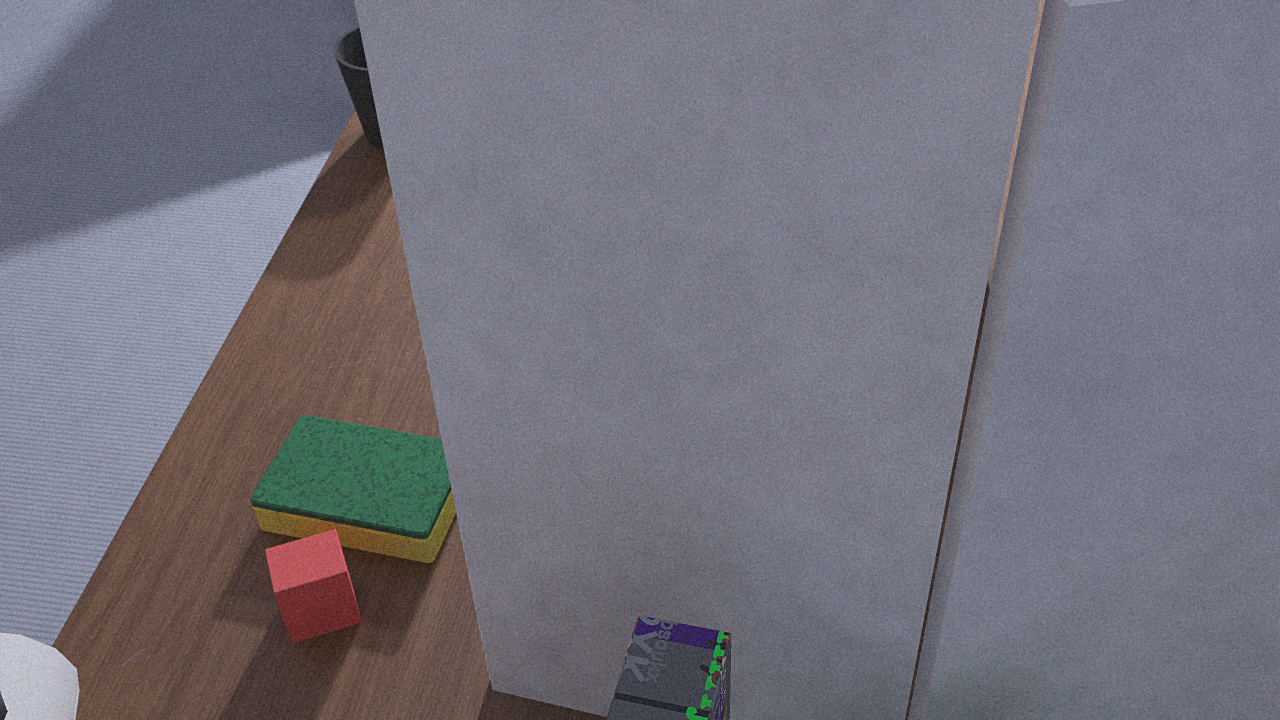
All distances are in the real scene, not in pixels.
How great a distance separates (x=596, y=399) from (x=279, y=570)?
10.35 inches

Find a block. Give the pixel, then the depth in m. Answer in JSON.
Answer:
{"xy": [312, 586], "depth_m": 0.701}

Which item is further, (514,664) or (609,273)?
(514,664)

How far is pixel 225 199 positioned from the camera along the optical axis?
89.81 inches

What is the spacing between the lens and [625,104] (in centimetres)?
42.7

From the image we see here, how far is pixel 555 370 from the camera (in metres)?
0.521

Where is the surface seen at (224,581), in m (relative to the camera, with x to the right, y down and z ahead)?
(-0.229, 0.122, 0.757)

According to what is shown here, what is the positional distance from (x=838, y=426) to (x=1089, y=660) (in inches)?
7.19

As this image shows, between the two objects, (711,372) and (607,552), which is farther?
(607,552)

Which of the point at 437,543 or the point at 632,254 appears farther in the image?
the point at 437,543

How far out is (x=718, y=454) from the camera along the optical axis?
52.8 cm

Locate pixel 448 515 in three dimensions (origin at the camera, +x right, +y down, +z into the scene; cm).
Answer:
(-10.8, 8.8, 77.2)

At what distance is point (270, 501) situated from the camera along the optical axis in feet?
2.497

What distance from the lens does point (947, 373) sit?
0.466 metres

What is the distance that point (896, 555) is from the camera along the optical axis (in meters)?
0.539

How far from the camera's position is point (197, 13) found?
8.943 ft

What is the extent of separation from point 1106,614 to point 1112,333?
168 mm

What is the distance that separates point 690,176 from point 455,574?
14.98 inches
